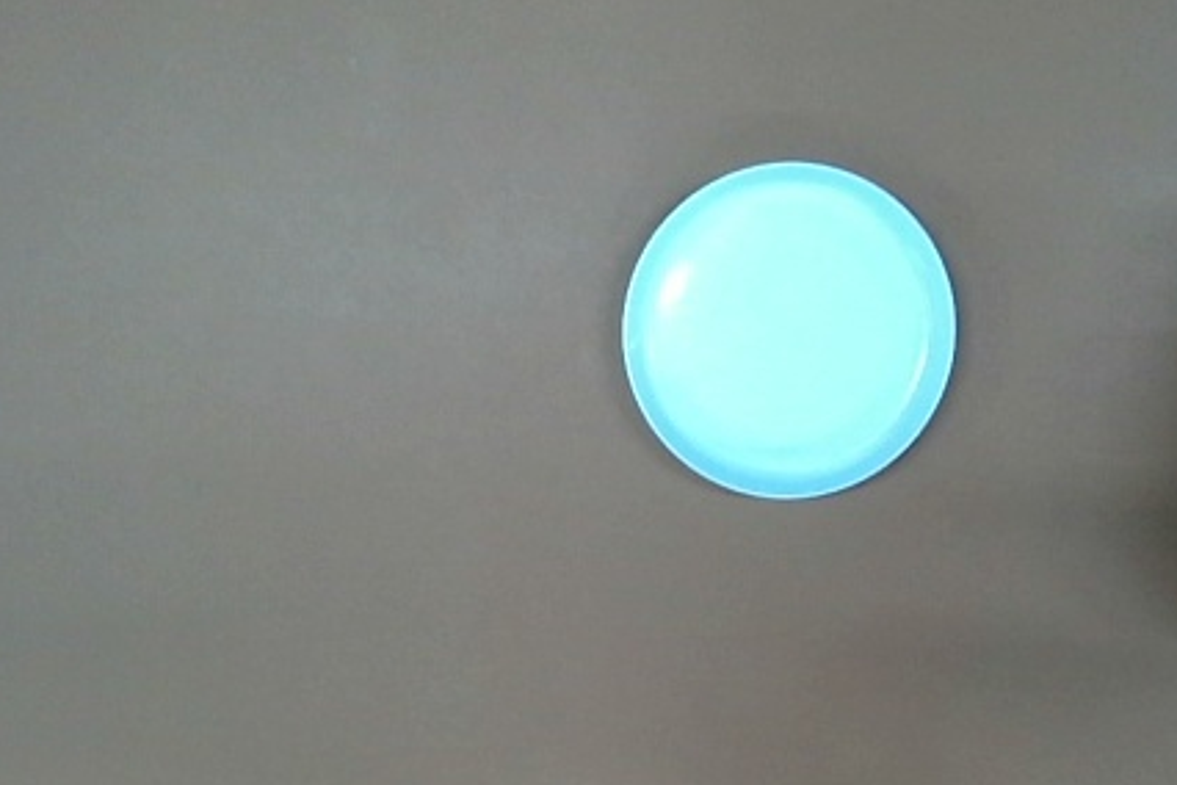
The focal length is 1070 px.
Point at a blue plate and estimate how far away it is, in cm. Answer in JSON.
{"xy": [788, 302], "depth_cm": 60.9}
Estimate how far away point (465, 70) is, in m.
0.603
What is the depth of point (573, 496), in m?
0.642
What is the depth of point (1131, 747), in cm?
64.9
